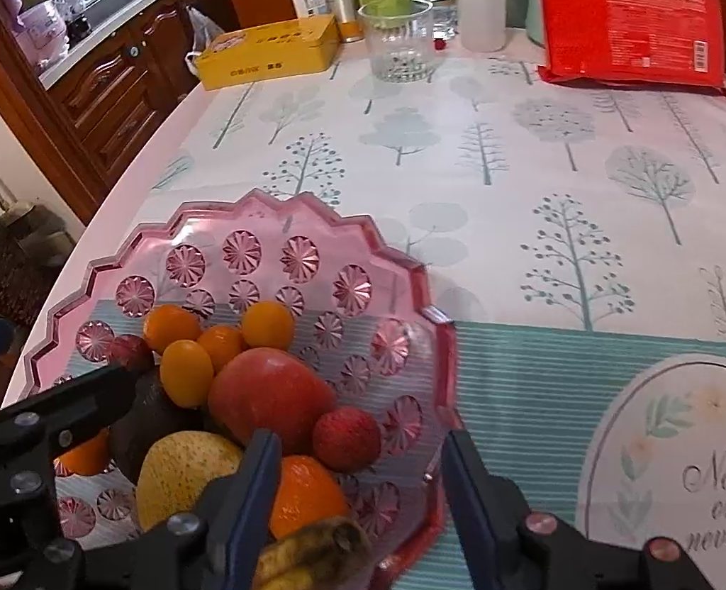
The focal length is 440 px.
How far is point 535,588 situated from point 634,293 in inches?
10.44

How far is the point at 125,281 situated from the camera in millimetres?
271

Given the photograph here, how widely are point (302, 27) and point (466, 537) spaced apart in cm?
59.2

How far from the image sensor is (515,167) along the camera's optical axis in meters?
0.35

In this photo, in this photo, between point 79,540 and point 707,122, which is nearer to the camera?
point 79,540

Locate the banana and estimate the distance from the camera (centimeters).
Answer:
[298,569], 12.3 centimeters

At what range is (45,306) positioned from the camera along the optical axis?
13.87 inches

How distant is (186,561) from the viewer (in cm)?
6.7

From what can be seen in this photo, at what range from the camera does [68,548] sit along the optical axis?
0.198 ft

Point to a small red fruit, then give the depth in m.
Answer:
(347,439), 0.185 m

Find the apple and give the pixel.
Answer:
(271, 400)

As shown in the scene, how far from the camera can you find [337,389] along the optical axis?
0.24 meters

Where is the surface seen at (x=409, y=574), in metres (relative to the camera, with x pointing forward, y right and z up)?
(0.193, 0.025, -0.146)

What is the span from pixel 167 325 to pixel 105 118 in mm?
1294

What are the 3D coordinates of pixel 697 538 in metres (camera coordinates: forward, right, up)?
(0.167, 0.199, -0.138)

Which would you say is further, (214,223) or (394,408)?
(214,223)

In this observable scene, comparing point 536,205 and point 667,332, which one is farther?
point 536,205

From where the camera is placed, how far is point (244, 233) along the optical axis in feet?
0.90

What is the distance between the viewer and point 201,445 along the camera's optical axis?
17.6 centimetres

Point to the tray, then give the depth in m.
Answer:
(434, 337), 0.193 m

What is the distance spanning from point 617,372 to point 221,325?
26.1 centimetres

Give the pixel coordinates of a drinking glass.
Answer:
(398, 41)

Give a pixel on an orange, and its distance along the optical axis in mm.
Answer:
(304,493), 166 mm
